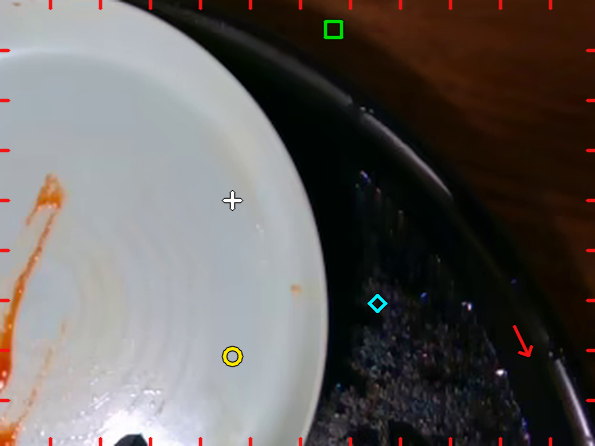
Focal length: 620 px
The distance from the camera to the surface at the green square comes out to 7 inches.
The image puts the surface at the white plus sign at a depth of 7 inches.
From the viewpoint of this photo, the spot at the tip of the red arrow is 6 inches away.
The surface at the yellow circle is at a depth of 7 inches.
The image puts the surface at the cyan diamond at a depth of 7 inches.
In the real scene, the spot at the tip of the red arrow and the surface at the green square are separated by 4 inches, point to point.
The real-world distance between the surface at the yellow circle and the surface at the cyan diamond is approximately 2 inches.
